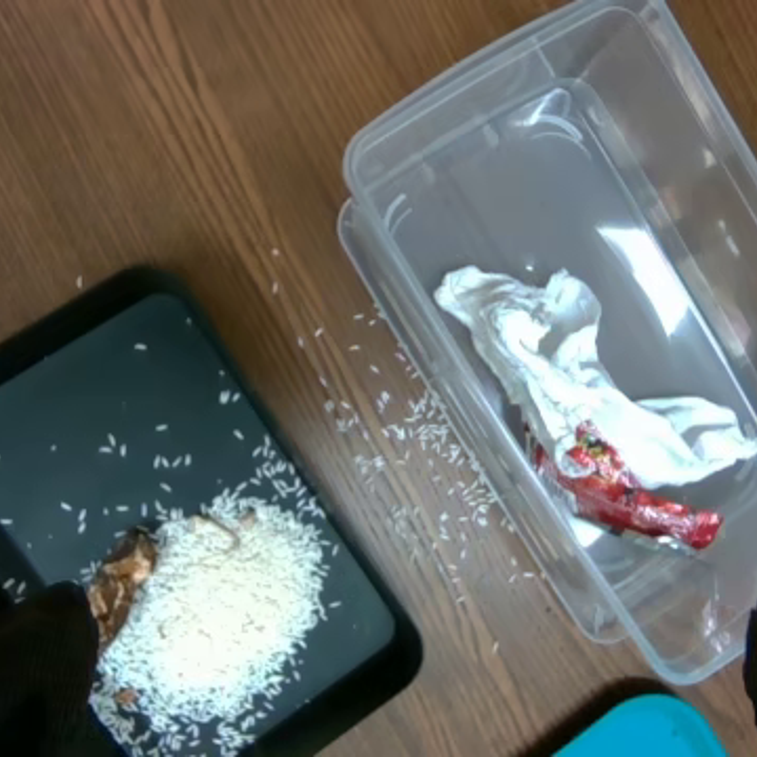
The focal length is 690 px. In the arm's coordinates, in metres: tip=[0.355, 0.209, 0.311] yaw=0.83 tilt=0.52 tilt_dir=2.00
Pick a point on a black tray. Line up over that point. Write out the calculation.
Black tray: at (70, 387)
Spot straight below the gripper: (308, 446)
Gap right in the image ~ -0.131 m
Gap up in the image ~ 0.033 m
Image right, in the arm's axes = (cos(yaw), sin(yaw)) = (cos(0.83), sin(0.83)) = (0.675, 0.738)
Image up, in the arm's axes = (-sin(yaw), cos(yaw)) = (-0.738, 0.675)
Move = gap right * image right + gap up * image up = -0.131 * (0.675, 0.738) + 0.033 * (-0.738, 0.675) = (-0.113, -0.074) m
Target = tip + move = (0.355, 0.209) + (-0.113, -0.074) = (0.242, 0.135) m
Distance to move = sqrt((-0.113)**2 + (-0.074)**2) = 0.135 m
Lined up to begin with (within 0.02 m)? 0.135 >= 0.02, so no
